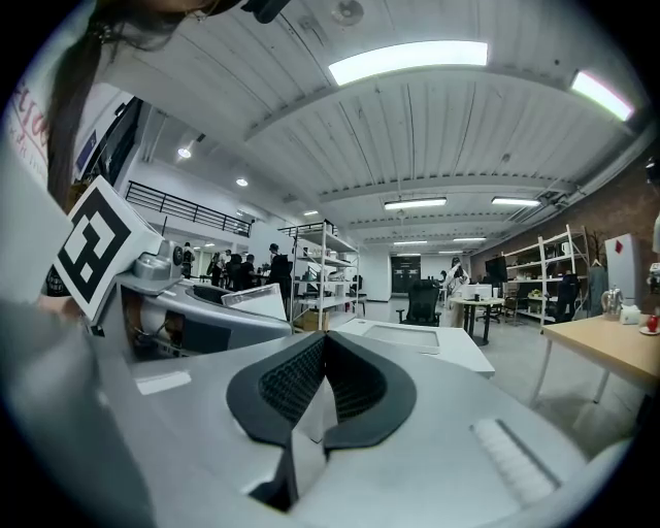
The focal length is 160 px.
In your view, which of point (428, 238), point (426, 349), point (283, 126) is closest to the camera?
point (426, 349)

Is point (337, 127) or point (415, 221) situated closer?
point (337, 127)

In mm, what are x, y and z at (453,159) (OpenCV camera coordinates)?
(1378, -1129, 1290)

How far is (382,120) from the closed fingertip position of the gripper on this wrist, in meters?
1.627

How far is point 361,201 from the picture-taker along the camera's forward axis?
2.582 metres

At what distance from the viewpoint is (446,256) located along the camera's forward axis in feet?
12.948

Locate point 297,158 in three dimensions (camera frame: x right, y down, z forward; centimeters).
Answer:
(-37.7, -117.8, 159.6)

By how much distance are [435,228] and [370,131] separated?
3.247 meters

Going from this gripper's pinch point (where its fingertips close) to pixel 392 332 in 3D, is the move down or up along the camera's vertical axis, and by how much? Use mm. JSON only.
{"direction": "down", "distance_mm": 248}

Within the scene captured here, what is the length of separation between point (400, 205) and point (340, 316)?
2028mm

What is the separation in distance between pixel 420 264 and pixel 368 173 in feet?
11.525

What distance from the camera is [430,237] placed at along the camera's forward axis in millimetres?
3824

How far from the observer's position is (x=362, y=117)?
103.1 cm

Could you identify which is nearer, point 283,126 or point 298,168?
point 283,126

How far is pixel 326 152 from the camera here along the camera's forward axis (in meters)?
1.501

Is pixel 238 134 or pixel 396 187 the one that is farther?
pixel 396 187

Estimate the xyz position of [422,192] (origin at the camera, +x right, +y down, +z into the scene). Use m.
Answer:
(1.395, -1.026, 2.051)

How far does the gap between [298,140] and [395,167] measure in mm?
1143

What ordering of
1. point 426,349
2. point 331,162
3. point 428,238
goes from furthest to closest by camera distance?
point 428,238, point 331,162, point 426,349

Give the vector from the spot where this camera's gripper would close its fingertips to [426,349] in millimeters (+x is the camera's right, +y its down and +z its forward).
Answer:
(308, 227, 297)

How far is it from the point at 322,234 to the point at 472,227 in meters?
3.879

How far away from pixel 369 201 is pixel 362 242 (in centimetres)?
187.7

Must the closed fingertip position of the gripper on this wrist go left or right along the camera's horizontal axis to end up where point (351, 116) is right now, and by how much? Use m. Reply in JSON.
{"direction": "right", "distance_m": 0.184}

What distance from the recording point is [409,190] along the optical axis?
5.892 ft

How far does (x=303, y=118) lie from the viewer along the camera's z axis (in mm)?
1059

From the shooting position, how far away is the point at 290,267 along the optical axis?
212.4cm

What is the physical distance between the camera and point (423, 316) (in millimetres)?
1558
